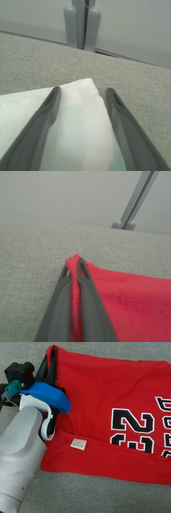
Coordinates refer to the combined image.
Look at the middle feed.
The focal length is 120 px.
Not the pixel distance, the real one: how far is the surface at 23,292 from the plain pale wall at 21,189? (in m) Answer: 0.441
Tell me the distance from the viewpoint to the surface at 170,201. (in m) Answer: 0.465
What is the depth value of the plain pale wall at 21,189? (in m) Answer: 0.395
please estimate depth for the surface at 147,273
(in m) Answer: 0.142
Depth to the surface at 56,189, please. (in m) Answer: 0.400
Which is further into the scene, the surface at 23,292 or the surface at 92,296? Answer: surface at 23,292
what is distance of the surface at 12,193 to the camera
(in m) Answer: 0.403
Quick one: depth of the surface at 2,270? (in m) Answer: 0.109
